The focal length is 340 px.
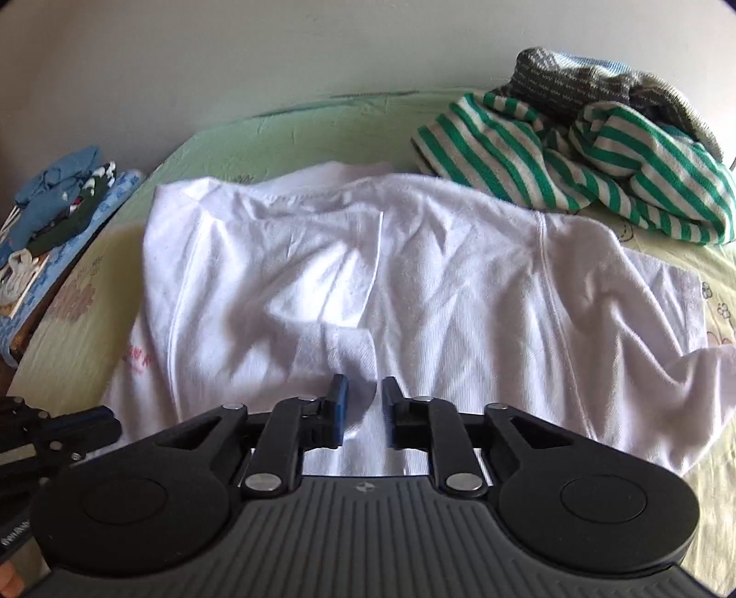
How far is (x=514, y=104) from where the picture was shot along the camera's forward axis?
236 mm

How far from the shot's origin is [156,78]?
0.445 metres

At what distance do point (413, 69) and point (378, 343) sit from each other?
412 mm

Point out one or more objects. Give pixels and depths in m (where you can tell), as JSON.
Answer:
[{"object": "bed", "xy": [285, 134], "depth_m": 0.423}, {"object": "clothes", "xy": [57, 207]}, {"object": "grey garment", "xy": [584, 83], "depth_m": 0.198}]

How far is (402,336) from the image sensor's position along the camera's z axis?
19.2 cm

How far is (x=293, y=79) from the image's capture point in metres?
0.443

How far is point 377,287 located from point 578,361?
0.422 ft

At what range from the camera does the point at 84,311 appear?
0.274 m

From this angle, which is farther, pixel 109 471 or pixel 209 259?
pixel 209 259

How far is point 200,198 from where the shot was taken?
0.861 ft

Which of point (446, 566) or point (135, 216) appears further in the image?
point (135, 216)

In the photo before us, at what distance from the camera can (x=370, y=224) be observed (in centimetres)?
23.3

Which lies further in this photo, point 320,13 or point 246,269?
point 320,13

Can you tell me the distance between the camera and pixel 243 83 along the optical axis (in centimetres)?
45.5

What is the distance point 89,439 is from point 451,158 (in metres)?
0.313

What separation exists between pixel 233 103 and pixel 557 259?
1.812 feet

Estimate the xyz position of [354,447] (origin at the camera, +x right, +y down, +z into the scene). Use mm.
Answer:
(-7, 73, 158)

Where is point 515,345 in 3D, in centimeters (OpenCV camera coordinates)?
(8.1, 2.6, 17.5)
